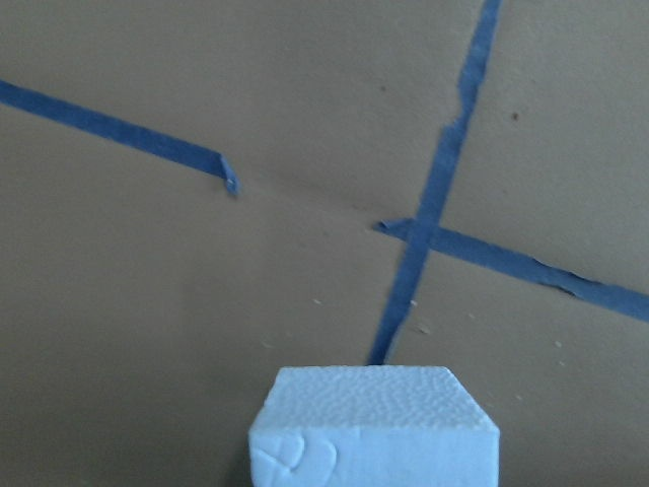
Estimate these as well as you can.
How far is pixel [271, 441] from where the picture was taken?
About 8.8 cm

Give the 3D distance separating pixel [328, 145] and pixel [579, 204].
About 10.5 cm

For pixel [328, 145] and pixel [336, 398], how much farther from the camera is the first?
About 9.7 cm

How long would a straight line from pixel [501, 408] to pixel [336, 398] be?
About 11.3 cm

Range to pixel [495, 135]?
About 19.3 cm

How far back from the lens is pixel [536, 395]?
About 18.5 cm

